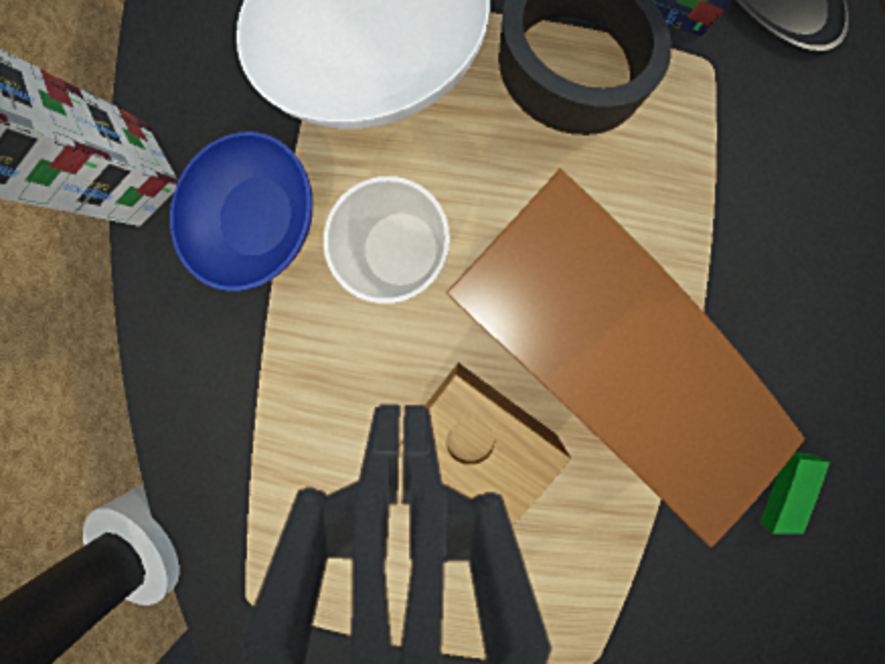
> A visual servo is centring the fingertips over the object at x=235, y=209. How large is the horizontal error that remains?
14.8 cm
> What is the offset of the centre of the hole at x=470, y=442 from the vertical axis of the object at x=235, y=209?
18.4 cm
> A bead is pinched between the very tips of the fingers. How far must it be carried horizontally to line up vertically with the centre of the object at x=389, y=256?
7.6 cm
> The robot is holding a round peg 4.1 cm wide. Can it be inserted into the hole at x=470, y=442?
no
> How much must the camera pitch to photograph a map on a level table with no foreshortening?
5 deg
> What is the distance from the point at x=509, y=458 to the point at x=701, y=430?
9.8 cm
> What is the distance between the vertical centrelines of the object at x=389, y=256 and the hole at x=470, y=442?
10.9 cm
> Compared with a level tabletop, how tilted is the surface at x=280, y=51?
51 deg
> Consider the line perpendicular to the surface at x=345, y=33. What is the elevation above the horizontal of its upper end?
89 deg
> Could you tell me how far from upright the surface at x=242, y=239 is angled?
89 deg
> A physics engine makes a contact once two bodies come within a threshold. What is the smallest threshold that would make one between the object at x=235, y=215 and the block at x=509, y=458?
10.8 cm
